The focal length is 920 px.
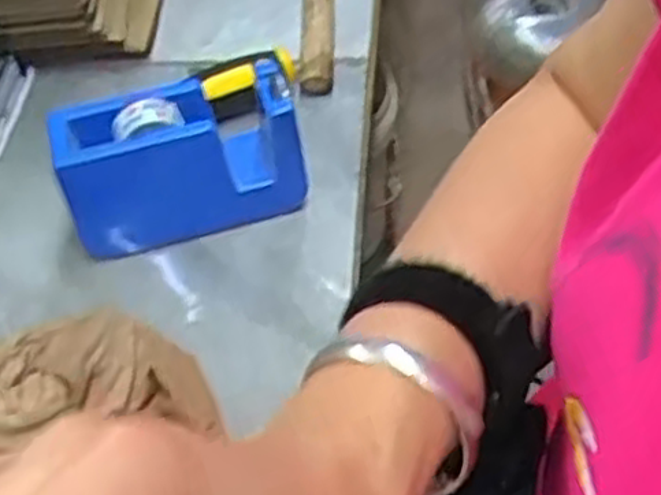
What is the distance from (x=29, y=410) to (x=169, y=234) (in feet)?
0.443

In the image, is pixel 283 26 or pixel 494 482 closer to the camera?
pixel 494 482

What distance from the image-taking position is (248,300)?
506 mm

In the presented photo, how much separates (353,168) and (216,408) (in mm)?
185

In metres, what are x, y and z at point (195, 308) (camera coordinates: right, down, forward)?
(-0.073, 0.033, 0.500)

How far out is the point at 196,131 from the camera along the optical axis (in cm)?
48.4

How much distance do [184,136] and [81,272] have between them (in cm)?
10.4

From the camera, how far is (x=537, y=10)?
4.667 ft

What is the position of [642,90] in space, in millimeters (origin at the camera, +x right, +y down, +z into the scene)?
(85, -43, 247)

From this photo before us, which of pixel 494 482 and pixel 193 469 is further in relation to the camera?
pixel 494 482

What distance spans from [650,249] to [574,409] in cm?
6.2

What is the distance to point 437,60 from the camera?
1692mm

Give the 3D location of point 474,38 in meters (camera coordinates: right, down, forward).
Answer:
(0.263, -0.381, 1.672)

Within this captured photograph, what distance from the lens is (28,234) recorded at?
0.558 metres

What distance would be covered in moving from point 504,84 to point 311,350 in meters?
1.194

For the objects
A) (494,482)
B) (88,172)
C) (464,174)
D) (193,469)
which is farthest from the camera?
(88,172)

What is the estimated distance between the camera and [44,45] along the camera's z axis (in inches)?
23.73

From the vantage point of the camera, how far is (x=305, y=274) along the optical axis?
51.3cm

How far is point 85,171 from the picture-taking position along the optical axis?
0.477 meters

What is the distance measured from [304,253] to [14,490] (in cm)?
33.5

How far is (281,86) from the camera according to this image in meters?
0.512

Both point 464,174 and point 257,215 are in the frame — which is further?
point 257,215

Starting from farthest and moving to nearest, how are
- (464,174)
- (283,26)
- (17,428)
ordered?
(283,26) > (17,428) > (464,174)
